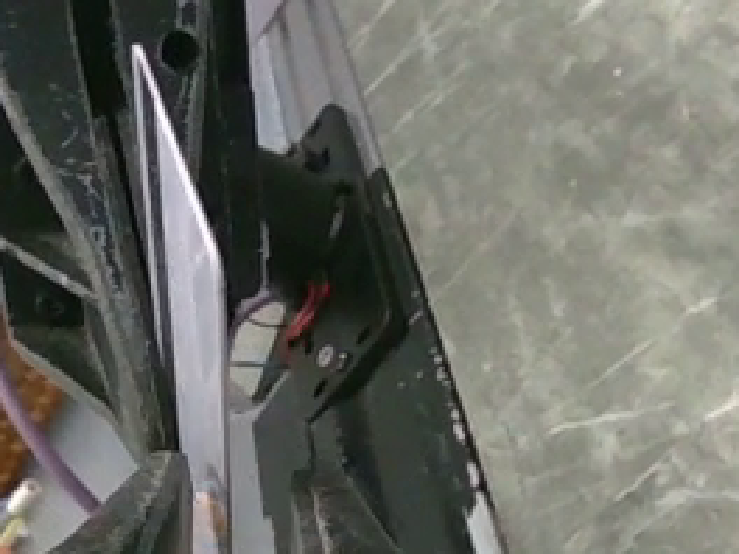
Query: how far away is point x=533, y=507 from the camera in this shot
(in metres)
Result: Around 0.357 m
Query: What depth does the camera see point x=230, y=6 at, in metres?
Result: Around 0.251 m
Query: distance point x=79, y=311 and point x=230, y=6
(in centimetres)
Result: Around 7.7 cm
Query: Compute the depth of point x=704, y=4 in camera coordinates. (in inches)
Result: Around 15.4 in
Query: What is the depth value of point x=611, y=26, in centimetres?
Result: Around 43.2 cm
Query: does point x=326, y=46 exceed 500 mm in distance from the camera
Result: Yes
